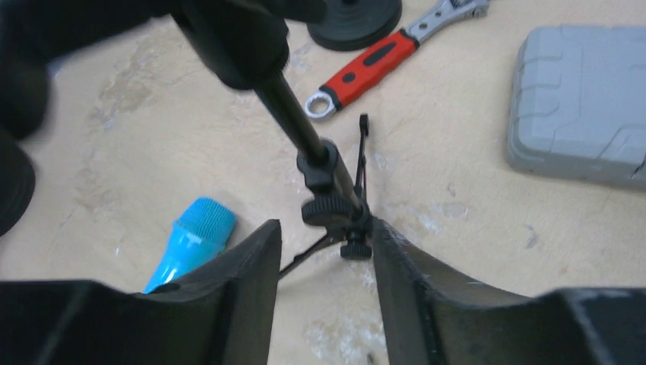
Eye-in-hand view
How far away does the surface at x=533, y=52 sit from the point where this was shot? 26.0 centimeters.
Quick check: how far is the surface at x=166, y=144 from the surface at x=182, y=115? 4.0 centimeters.
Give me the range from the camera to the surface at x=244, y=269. 9.1 centimeters.
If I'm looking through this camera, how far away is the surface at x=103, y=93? 43.6 centimeters.
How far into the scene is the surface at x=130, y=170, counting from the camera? 37.6 centimeters.
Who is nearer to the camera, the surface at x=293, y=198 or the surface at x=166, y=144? The surface at x=293, y=198.
